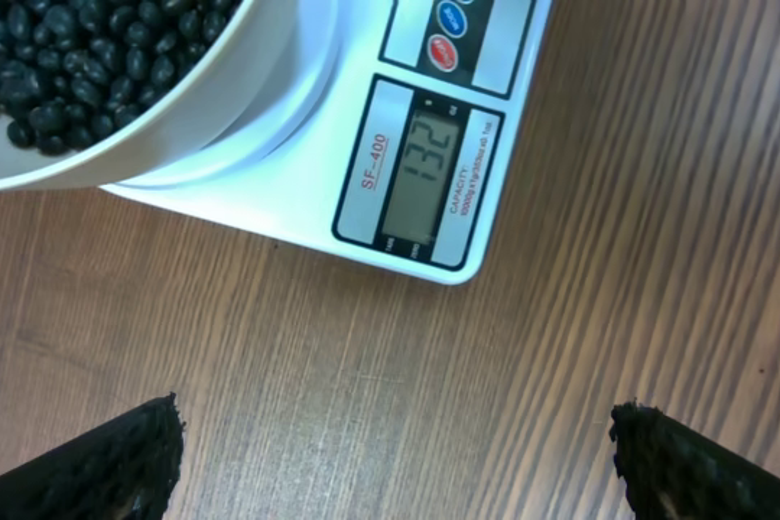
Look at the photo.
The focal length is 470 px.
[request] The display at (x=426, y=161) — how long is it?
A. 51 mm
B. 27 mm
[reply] A
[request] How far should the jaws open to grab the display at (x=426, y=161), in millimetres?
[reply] 20 mm
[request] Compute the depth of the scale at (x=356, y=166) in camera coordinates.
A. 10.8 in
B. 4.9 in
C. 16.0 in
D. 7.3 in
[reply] D
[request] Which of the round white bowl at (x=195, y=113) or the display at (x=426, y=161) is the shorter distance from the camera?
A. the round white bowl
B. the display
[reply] A
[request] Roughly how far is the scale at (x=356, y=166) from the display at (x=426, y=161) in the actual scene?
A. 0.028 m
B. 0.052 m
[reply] A
